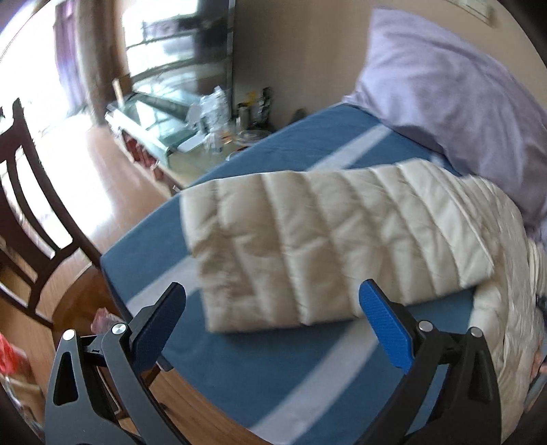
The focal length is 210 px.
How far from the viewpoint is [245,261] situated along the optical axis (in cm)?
14.1

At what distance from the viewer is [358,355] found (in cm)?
11.7

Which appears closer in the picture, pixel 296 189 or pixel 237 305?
pixel 237 305

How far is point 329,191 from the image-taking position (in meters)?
0.19

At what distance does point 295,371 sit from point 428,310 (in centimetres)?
12.6

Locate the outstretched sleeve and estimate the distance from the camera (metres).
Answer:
(328,246), 0.154 metres

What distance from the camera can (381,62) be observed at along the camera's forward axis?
1.069 ft

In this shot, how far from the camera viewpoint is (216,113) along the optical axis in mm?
673

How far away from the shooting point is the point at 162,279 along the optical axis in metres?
0.14

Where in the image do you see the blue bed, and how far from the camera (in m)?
(273, 369), 0.112 m

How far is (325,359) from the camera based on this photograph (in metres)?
0.12

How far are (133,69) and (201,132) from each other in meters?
1.53

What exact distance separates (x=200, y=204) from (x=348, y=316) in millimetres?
143

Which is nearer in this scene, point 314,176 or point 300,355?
point 300,355

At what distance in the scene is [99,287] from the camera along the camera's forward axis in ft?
1.61

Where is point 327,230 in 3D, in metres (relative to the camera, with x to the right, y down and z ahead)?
(0.042, 0.006, 0.161)

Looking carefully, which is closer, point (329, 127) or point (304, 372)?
point (304, 372)

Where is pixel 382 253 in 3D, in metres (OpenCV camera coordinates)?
(0.091, 0.025, 0.157)

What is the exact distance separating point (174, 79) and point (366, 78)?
1.11 metres
